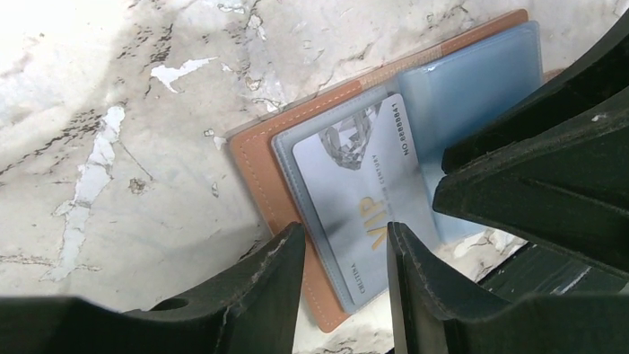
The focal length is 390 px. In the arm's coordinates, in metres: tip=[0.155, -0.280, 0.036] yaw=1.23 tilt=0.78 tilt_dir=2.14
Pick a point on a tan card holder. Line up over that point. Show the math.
Tan card holder: at (249, 145)
Going straight down, the gripper lands at: (327, 216)
Offset right in the picture: about -0.028 m
Offset up in the picture: about 0.031 m
Picture right, in the arm's axes = (cos(yaw), sin(yaw)) = (cos(1.23), sin(1.23)) = (0.334, 0.942)
Picture up, in the arm's axes = (-sin(yaw), cos(yaw)) = (-0.942, 0.334)
Move = offset right * picture right + offset up * picture up = -0.028 * (0.334, 0.942) + 0.031 * (-0.942, 0.334) = (-0.039, -0.016) m
Goal = tip + move = (0.155, -0.280) + (-0.039, -0.016) = (0.116, -0.296) m
Distance to move = sqrt((-0.039)^2 + (-0.016)^2) = 0.042 m
Lined up before the move (within 0.02 m)? 0.042 >= 0.02, so no
